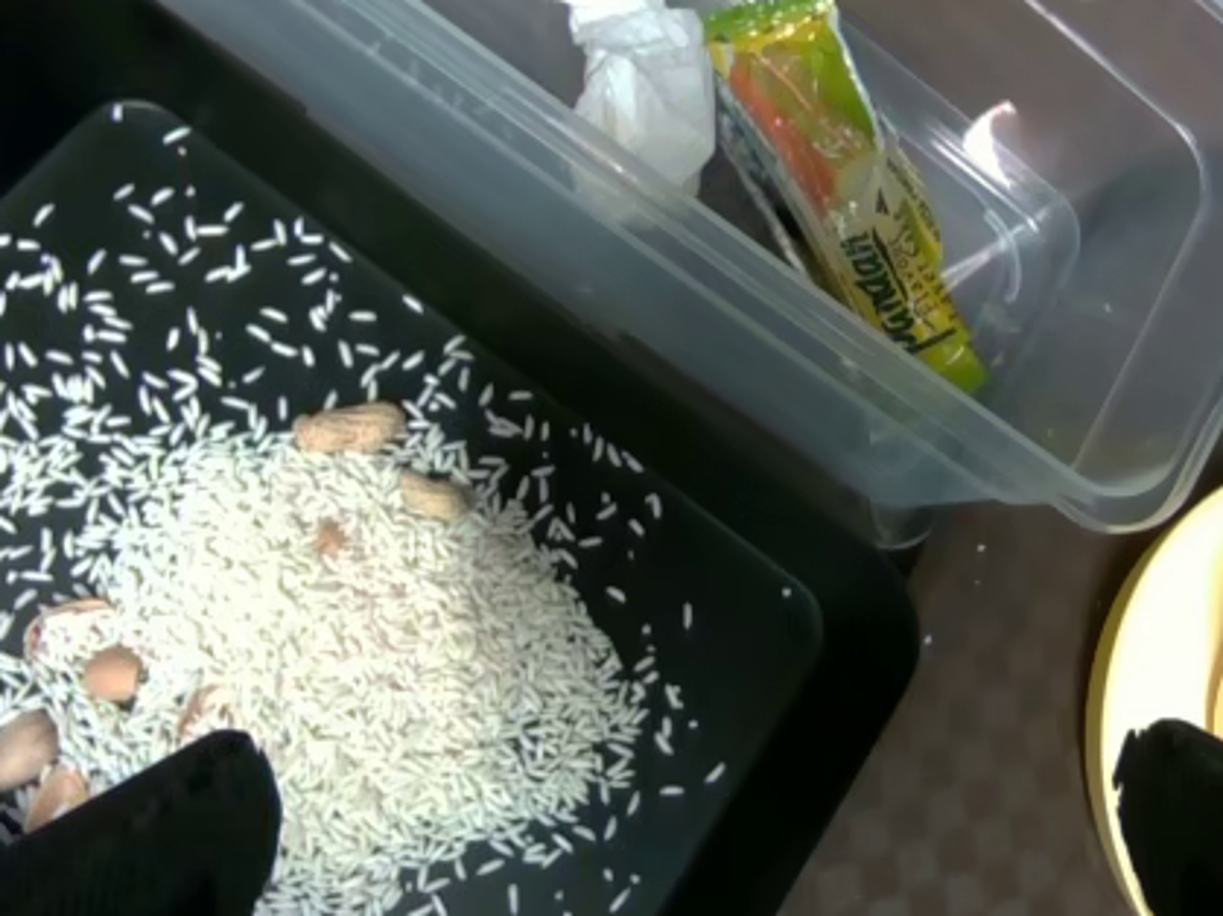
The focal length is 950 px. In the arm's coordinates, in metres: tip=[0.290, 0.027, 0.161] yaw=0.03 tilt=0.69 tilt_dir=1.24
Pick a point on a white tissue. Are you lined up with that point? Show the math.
White tissue: pixel (646, 100)
Going straight down, the gripper lands at: (505, 675)
Error right in the picture ≈ 0.027 m
Error up in the picture ≈ 0.151 m
Picture right, in the arm's axes = (cos(yaw), sin(yaw)) = (cos(0.03), sin(0.03)) = (1.000, 0.030)
Picture up, in the arm's axes = (-sin(yaw), cos(yaw)) = (-0.030, 1.000)
Move = error right × picture right + error up × picture up = 0.027 × (1.000, 0.030) + 0.151 × (-0.030, 1.000) = (0.022, 0.152) m
Goal = tip + move = (0.290, 0.027) + (0.022, 0.152) = (0.312, 0.179) m
Distance to move = √(0.022² + 0.152²) = 0.154 m
Lined up (within 0.02 m)? 0.154 ≥ 0.02, so no
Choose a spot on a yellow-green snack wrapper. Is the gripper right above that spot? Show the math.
Yellow-green snack wrapper: pixel (815, 153)
Going straight down, the gripper lands at: (505, 675)
Error right in the picture ≈ 0.081 m
Error up in the picture ≈ 0.150 m
Picture right, in the arm's axes = (cos(yaw), sin(yaw)) = (cos(0.03), sin(0.03)) = (1.000, 0.030)
Picture up, in the arm's axes = (-sin(yaw), cos(yaw)) = (-0.030, 1.000)
Move = error right × picture right + error up × picture up = 0.081 × (1.000, 0.030) + 0.150 × (-0.030, 1.000) = (0.076, 0.152) m
Goal = tip + move = (0.290, 0.027) + (0.076, 0.152) = (0.366, 0.179) m
Distance to move = √(0.076² + 0.152²) = 0.170 m
Lined up (within 0.02 m)? 0.170 ≥ 0.02, so no
